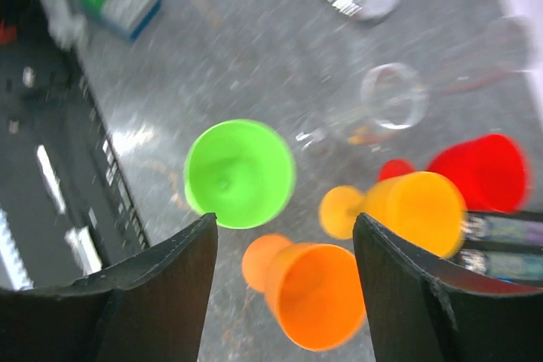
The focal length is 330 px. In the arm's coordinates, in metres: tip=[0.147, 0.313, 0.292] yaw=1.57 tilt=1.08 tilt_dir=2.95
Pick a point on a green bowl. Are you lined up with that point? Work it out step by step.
Green bowl: pixel (233, 181)
Going straight down, the gripper lands at: (215, 229)
Gap right in the picture ≈ 0.005 m
Gap up in the picture ≈ 0.045 m
Picture right, in the arm's axes = (cos(yaw), sin(yaw)) = (cos(1.57), sin(1.57)) = (0.001, 1.000)
Picture up, in the arm's axes = (-sin(yaw), cos(yaw)) = (-1.000, 0.001)
Move = gap right × picture right + gap up × picture up = 0.005 × (0.001, 1.000) + 0.045 × (-1.000, 0.001) = (-0.045, 0.005) m
Goal = tip + move = (0.147, 0.313) + (-0.045, 0.005) = (0.102, 0.318) m
Length of the move = √((-0.045)² + 0.005²) = 0.045 m
Lined up (within 0.02 m)? 0.045 ≥ 0.02, so no
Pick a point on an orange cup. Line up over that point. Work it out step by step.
Orange cup: pixel (413, 201)
Going straight down, the gripper lands at: (215, 229)
Gap right in the picture ≈ 0.201 m
Gap up in the picture ≈ 0.028 m
Picture right, in the arm's axes = (cos(yaw), sin(yaw)) = (cos(1.57), sin(1.57)) = (0.001, 1.000)
Picture up, in the arm's axes = (-sin(yaw), cos(yaw)) = (-1.000, 0.001)
Move = gap right × picture right + gap up × picture up = 0.201 × (0.001, 1.000) + 0.028 × (-1.000, 0.001) = (-0.028, 0.201) m
Goal = tip + move = (0.147, 0.313) + (-0.028, 0.201) = (0.119, 0.514) m
Length of the move = √((-0.028)² + 0.201²) = 0.203 m
Lined up before moving (within 0.02 m)? 0.203 ≥ 0.02, so no
